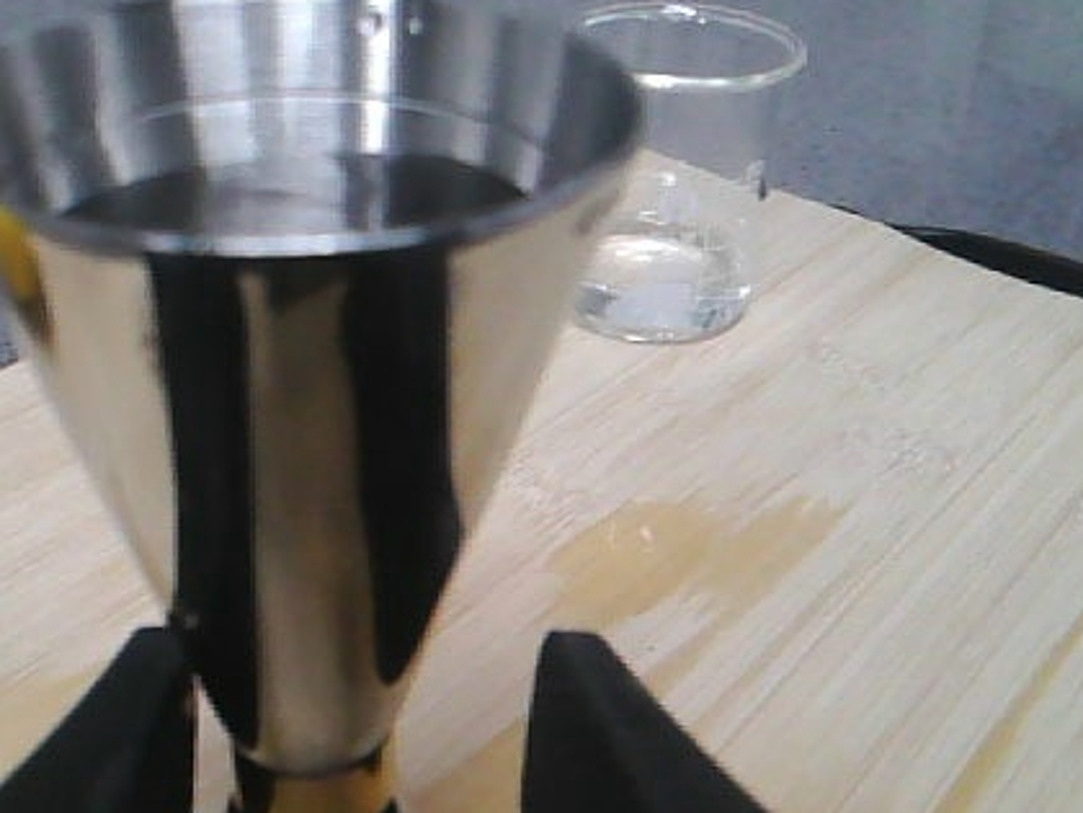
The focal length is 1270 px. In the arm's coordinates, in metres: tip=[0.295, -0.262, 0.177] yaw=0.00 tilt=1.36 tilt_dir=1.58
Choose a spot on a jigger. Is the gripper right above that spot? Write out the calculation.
Jigger: pixel (292, 305)
Spot straight below the gripper: (365, 717)
Offset right in the picture ≈ -0.003 m
Offset up in the picture ≈ -0.024 m, after correcting for the viewing angle (in raw pixels, the point is above the landing spot)
Picture right, in the arm's axes = (cos(yaw), sin(yaw)) = (cos(0.00), sin(0.00)) = (1.000, 0.000)
Picture up, in the arm's axes = (-sin(yaw), cos(yaw)) = (0.000, 1.000)
Move = offset right * picture right + offset up * picture up = -0.003 * (1.000, 0.000) + (-0.024) * (0.000, 1.000) = (-0.003, -0.024) m
Target = tip + move = (0.295, -0.262) + (-0.003, -0.024) = (0.292, -0.286) m
Distance to move = sqrt((-0.003)^2 + (-0.024)^2) = 0.024 m
Lined up (within 0.02 m)? 0.024 >= 0.02, so no
